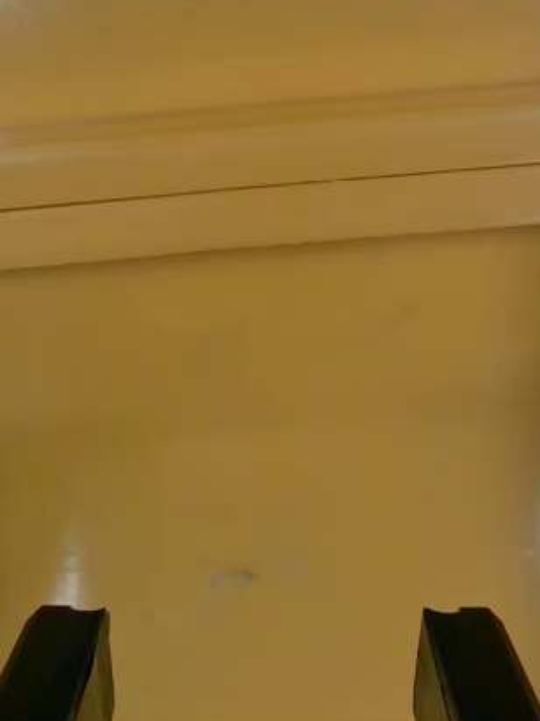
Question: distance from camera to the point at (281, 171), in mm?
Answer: 169 mm

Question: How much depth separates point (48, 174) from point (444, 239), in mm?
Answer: 71 mm

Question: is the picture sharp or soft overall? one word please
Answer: soft

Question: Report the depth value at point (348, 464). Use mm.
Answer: 271 mm

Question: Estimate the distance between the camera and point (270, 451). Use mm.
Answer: 269 mm

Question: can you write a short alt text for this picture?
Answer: a close view of a glossy yellow-brown surface with a raised band across it and two dark gripper tips at the bottom.

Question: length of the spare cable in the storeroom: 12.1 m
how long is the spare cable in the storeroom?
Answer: 12.1 m

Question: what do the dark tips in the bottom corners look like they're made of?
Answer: maybe black plastic or rubber

